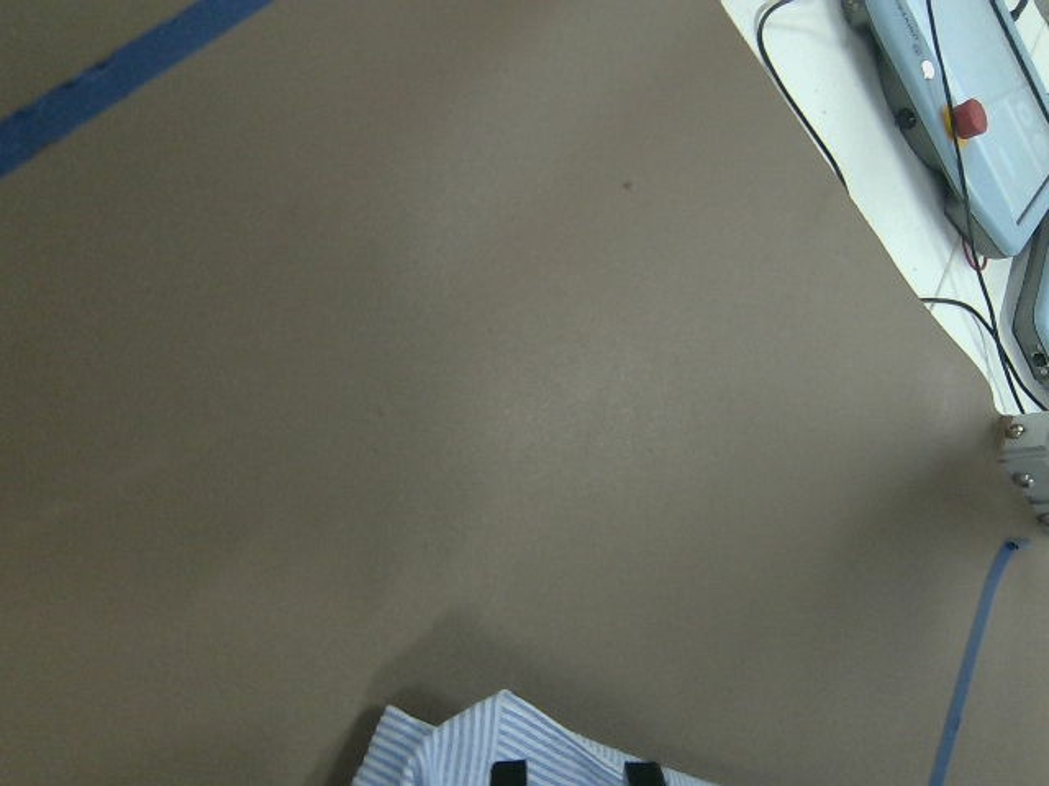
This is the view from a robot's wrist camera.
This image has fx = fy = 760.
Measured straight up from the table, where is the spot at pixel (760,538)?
roughly 0.0in
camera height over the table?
roughly 7.8in
